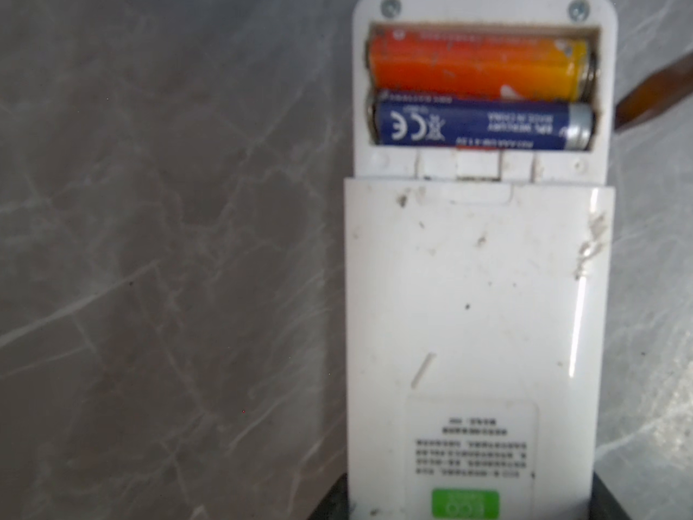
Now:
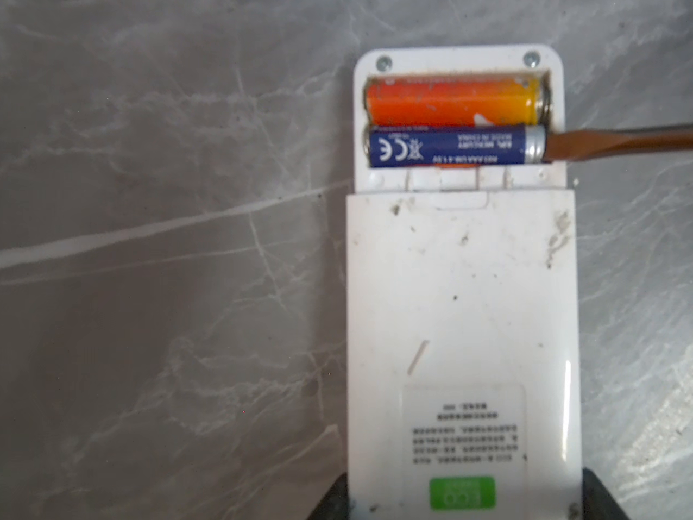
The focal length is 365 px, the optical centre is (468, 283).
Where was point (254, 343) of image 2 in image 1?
[109, 439]
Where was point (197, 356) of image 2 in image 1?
[62, 459]
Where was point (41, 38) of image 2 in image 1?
out of view
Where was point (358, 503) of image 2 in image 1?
on the gripper
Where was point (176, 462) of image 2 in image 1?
out of view
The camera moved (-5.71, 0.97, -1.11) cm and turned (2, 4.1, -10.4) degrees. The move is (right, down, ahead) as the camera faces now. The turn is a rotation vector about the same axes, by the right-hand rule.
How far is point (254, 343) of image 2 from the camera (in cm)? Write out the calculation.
In image 1: (109, 439)
Lens distortion: small, but non-square pixels can throw off triangulation
Estimated depth ~ 11.2 cm
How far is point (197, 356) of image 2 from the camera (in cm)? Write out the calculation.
In image 1: (62, 459)
Lens distortion: small, but non-square pixels can throw off triangulation
Estimated depth ~ 11.3 cm
